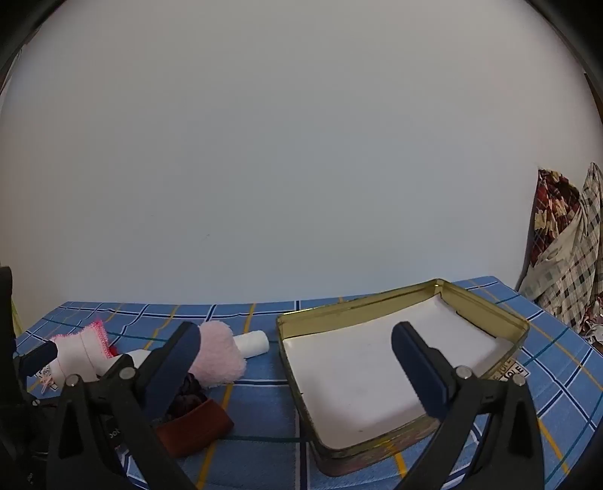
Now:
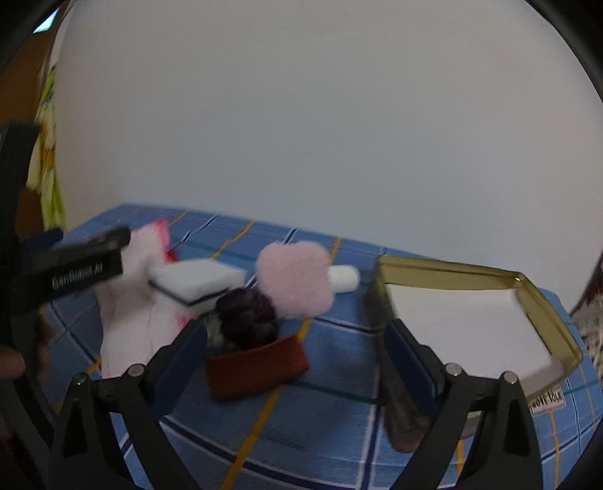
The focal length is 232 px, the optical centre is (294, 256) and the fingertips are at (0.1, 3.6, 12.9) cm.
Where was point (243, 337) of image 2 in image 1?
[175, 408]
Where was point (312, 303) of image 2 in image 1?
[225, 372]
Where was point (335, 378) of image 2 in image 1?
[259, 427]
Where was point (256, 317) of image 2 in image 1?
[182, 391]
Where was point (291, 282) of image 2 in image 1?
[204, 358]
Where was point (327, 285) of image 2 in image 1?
[235, 354]
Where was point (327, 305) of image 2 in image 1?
[240, 370]
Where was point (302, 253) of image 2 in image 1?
[208, 333]
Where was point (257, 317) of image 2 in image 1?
[182, 391]
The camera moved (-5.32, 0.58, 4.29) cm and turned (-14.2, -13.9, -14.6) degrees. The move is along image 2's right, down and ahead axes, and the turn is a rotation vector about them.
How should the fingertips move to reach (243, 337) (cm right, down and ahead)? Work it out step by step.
Match in image 1: (175, 408)
Lens distortion: too large to triangulate
Depth by eye ≈ 16.1 cm
Right of the camera ≈ -3.8 cm
Down from the camera ≈ 5.9 cm
Offset = (right, down, depth) - fingertips = (-3.8, 5.9, 16.1) - (0.1, 3.6, 12.9) = (-3.9, 2.3, 3.2) cm
Between the fingers? no
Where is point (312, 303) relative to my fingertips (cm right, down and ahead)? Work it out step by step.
Match in image 1: (225, 372)
Lens distortion: too large to triangulate
Depth by eye ≈ 20.7 cm
Right of the camera = (x - centre x) * depth / focal length = (312 - 294) * 20.7 / 232 = 1.6 cm
Down from the camera = (y - centre y) * depth / focal length = (303 - 256) * 20.7 / 232 = 4.2 cm
Offset = (right, down, depth) - fingertips = (1.6, 4.2, 20.7) - (0.1, 3.6, 12.9) = (1.5, 0.6, 7.8) cm
Between the fingers? no
